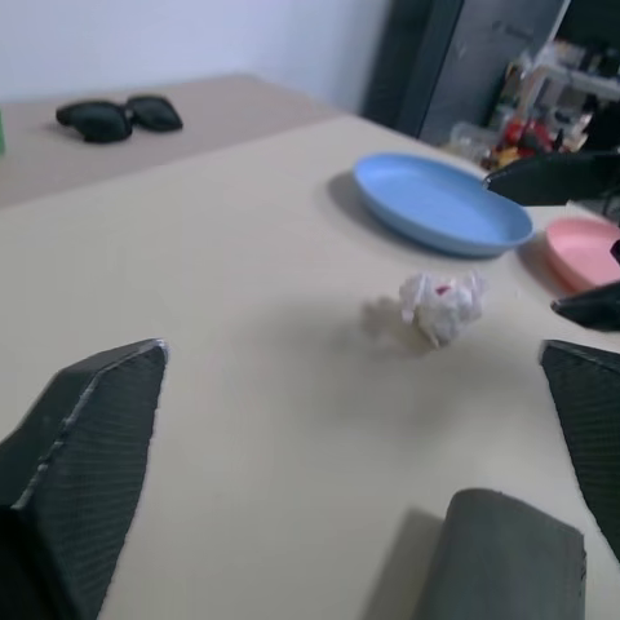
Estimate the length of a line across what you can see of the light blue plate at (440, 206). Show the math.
True size ≈ 18.6 cm
Edge pixels: (354, 174), (529, 239)
Size in pixels = sqrt((529 - 354)^2 + (239 - 174)^2) = 187 px
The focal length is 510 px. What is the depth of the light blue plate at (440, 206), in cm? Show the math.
Depth = focal length * true size / size in pixels = 510 * 18.6 / 187 = 50.7 cm
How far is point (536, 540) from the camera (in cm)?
20.3
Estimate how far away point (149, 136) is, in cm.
54.7
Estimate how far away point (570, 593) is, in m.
0.188
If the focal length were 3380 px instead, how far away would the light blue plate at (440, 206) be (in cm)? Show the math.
Depth = focal length * true size / size in pixels = 3380 * 18.6 / 187 = 336.2 cm
